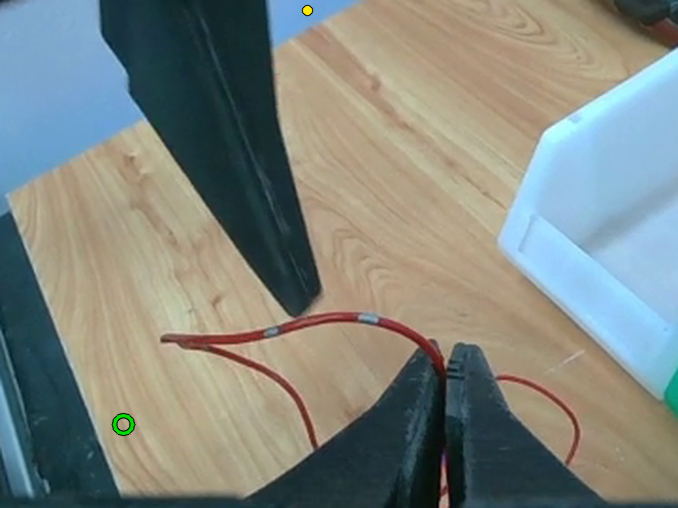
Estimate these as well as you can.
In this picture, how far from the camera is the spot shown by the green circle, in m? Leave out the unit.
0.450
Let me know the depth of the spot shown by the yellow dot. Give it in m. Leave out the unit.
0.692
